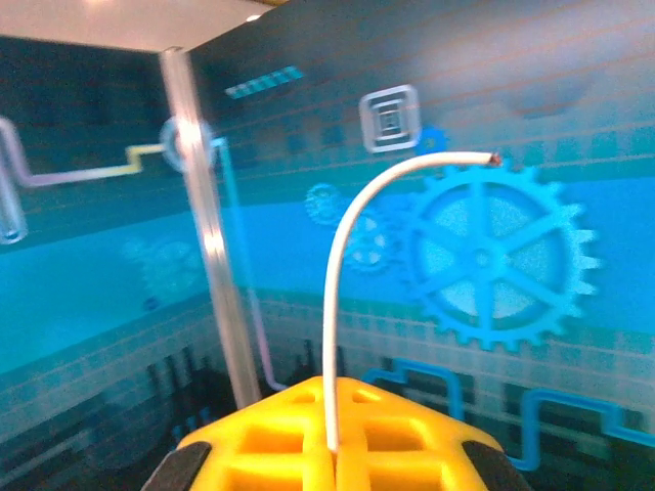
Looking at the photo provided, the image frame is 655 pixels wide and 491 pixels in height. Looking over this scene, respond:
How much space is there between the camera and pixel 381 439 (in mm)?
73

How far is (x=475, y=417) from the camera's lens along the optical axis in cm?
65.8

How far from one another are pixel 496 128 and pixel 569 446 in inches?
18.39

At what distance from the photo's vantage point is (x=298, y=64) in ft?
2.279

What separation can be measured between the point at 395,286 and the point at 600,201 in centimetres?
32.6

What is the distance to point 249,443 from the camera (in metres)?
0.069

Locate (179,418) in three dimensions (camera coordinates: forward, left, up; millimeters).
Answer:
(897, 337, -382)

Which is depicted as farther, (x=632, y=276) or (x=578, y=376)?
(x=578, y=376)

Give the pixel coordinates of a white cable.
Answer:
(328, 307)

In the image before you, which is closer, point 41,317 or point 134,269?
point 41,317

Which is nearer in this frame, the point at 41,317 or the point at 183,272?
the point at 41,317

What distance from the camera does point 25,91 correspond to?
66.4 centimetres

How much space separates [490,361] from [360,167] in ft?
1.227

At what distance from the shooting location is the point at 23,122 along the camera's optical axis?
66.3 centimetres

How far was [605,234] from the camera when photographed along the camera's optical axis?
48.3 centimetres

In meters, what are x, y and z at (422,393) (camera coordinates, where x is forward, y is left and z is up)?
(0.714, -0.166, -0.257)

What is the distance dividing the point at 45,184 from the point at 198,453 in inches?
31.49

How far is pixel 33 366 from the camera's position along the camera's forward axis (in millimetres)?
680
